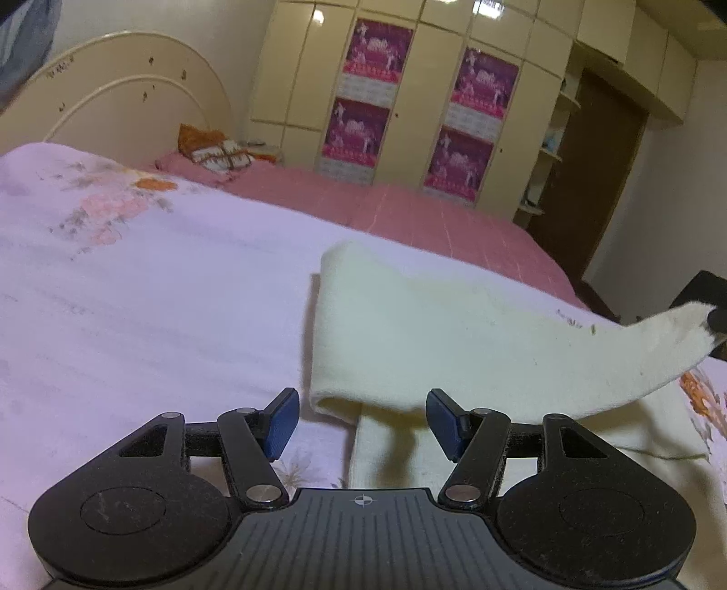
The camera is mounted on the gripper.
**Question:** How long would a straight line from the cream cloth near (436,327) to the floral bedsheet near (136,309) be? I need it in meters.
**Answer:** 0.19

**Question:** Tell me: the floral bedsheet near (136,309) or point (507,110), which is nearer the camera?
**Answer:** floral bedsheet near (136,309)

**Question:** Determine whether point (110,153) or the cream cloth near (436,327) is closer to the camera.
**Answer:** cream cloth near (436,327)

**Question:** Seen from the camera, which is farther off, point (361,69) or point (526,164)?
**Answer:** point (526,164)

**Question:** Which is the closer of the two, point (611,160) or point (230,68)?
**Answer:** point (230,68)

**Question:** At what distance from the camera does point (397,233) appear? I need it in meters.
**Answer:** 1.14

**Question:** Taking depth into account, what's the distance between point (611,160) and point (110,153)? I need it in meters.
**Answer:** 3.66

